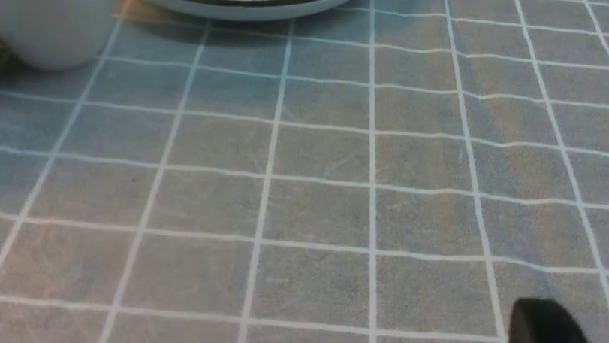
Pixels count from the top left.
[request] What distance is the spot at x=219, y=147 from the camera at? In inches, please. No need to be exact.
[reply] 13 inches
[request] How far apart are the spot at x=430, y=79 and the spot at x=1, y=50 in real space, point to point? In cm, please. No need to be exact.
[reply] 23 centimeters
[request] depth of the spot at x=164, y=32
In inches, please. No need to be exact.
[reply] 16 inches
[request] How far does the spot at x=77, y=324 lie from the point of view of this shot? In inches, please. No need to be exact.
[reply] 10 inches
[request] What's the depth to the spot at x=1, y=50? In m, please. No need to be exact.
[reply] 0.37 meters
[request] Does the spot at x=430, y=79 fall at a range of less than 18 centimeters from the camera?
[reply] no
